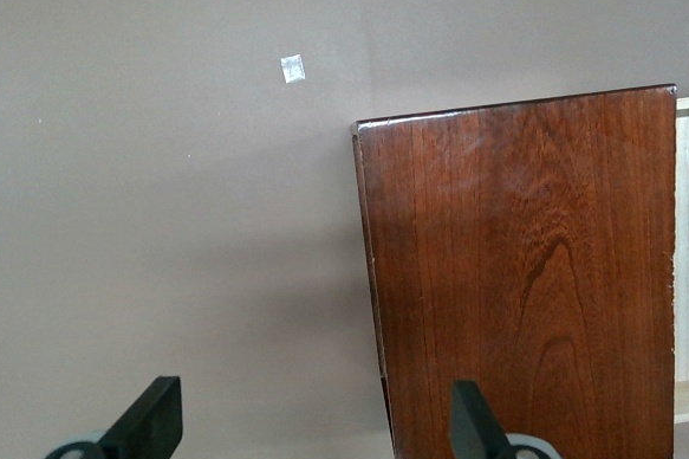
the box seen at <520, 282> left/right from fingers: right by 15.6 cm
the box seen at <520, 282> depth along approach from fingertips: 22.0 cm
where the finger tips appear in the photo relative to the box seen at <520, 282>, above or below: below
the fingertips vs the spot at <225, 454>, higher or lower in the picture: higher
